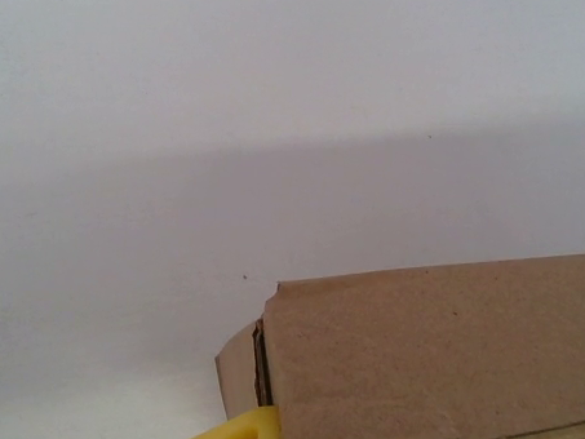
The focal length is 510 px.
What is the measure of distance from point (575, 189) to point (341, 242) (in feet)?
0.386

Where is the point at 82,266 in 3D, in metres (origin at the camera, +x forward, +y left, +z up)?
(0.185, 0.078, -0.018)

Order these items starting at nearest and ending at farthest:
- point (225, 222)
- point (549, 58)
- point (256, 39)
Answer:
point (225, 222) < point (256, 39) < point (549, 58)

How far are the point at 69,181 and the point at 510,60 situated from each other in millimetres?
208

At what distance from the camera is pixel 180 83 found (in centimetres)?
21.2

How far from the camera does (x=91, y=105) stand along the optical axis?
202 millimetres

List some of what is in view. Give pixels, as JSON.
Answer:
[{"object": "box", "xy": [475, 354]}]

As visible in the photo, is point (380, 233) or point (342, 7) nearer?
point (380, 233)

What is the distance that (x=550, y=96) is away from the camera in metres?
0.249

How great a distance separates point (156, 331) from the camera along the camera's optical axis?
0.184 m

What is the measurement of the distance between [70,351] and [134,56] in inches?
4.75

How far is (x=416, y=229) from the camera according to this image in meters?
0.217

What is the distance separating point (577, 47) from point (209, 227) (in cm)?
20.6

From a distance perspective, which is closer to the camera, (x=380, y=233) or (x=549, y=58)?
(x=380, y=233)

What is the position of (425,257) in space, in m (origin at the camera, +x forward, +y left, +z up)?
(0.214, -0.056, -0.016)

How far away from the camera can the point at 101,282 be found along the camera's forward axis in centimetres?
18.5

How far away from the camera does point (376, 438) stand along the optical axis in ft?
0.239

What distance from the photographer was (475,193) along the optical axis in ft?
0.745
